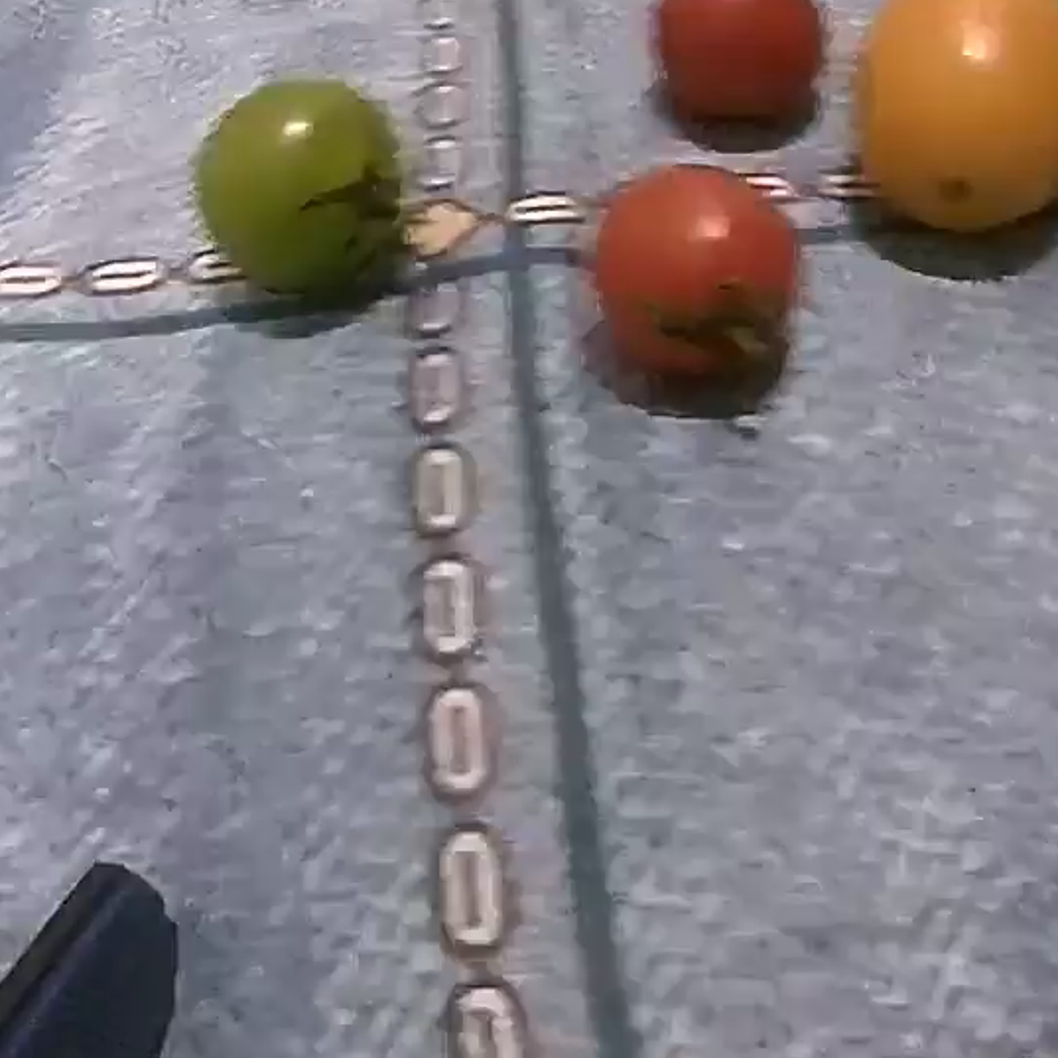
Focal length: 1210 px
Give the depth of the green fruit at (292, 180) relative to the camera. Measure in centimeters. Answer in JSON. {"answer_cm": 14.7}
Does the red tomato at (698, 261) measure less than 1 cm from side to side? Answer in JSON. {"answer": false}
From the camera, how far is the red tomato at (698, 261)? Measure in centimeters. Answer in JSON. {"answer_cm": 13.9}
